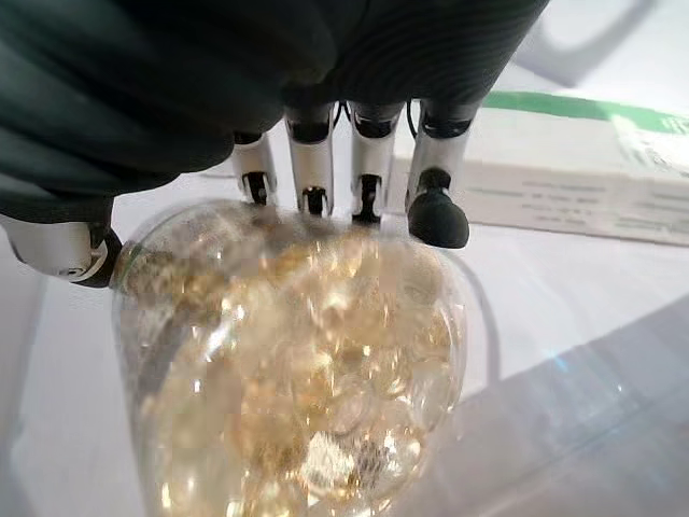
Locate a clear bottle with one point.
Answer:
(301, 377)

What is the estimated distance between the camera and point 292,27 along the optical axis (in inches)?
2.10
